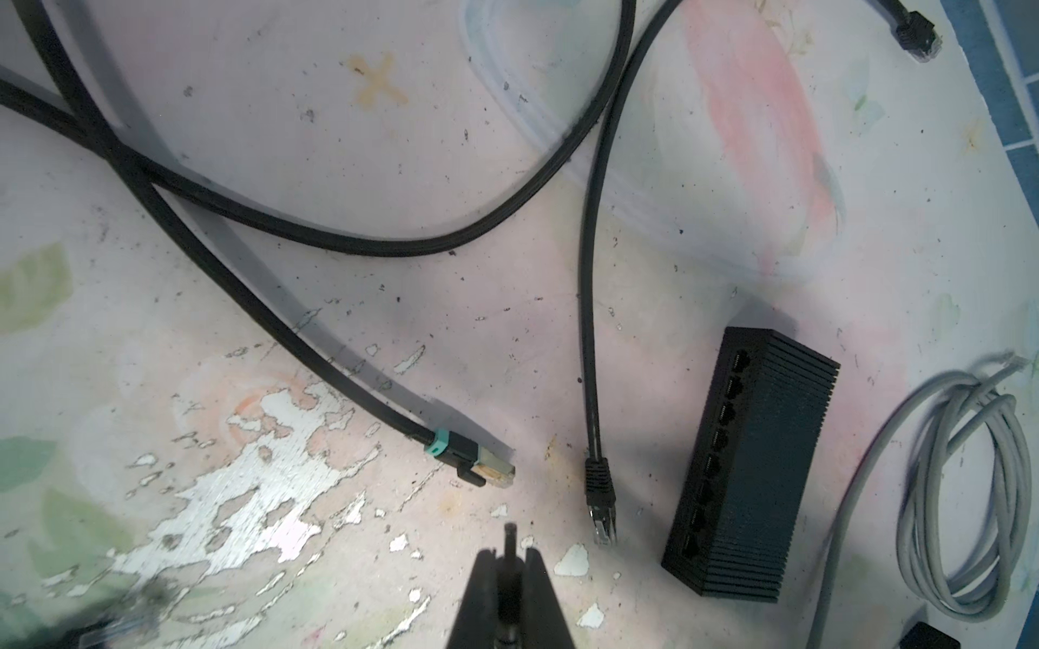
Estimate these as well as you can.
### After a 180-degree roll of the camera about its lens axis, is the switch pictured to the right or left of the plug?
left

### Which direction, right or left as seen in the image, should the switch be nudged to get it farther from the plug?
right

